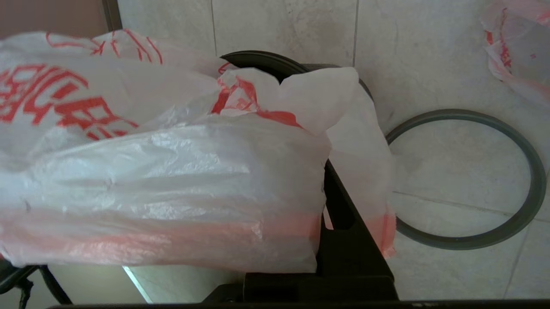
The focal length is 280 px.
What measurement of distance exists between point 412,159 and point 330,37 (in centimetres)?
25.3

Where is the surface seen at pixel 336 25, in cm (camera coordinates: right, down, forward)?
(9.8, -21.5, 45.1)

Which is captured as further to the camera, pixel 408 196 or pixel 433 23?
pixel 408 196

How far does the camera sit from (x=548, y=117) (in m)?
0.368

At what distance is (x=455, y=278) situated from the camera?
0.510 metres

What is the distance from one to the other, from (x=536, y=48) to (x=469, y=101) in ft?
0.317

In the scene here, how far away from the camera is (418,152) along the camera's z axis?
18.23 inches

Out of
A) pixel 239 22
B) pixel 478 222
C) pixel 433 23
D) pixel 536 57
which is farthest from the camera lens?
pixel 239 22

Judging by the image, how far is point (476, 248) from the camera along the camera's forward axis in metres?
0.472

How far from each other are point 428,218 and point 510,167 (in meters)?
0.152

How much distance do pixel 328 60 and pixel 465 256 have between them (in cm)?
43.1

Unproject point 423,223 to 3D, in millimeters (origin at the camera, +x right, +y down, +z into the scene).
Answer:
(271, 126, 503)

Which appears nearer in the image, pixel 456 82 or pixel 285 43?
pixel 456 82

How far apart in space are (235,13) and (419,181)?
18.42 inches

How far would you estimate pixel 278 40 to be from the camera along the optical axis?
0.513 meters

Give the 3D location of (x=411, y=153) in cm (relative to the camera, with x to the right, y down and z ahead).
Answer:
(23.2, -0.3, 46.9)

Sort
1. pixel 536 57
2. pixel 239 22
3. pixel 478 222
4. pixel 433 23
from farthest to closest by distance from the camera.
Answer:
1. pixel 239 22
2. pixel 478 222
3. pixel 433 23
4. pixel 536 57

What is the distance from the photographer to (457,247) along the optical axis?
1.580ft

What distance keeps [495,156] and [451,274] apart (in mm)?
244

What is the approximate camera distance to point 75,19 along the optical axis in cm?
61.5

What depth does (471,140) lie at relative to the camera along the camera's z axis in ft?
1.378

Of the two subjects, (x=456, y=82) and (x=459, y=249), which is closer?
(x=456, y=82)

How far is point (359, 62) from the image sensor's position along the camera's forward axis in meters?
0.452
